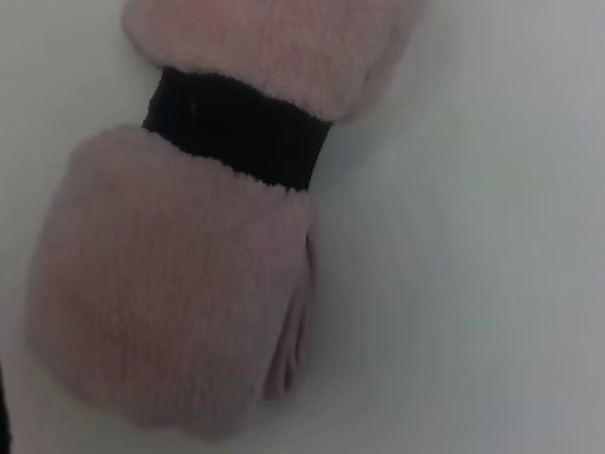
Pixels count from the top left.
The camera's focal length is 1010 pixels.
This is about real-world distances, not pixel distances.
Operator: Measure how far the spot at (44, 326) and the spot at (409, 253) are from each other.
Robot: 12.2 cm
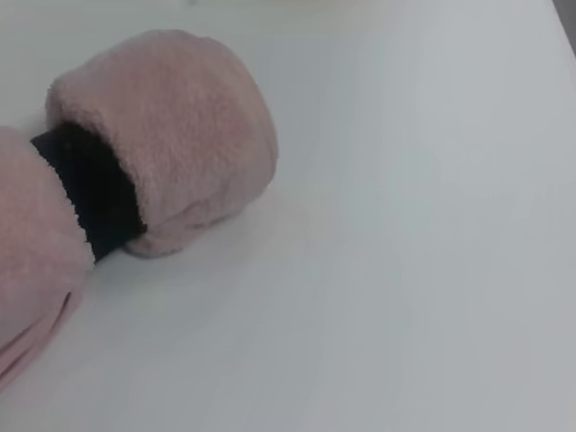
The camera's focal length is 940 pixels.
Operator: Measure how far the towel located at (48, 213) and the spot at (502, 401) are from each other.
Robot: 19.8 cm
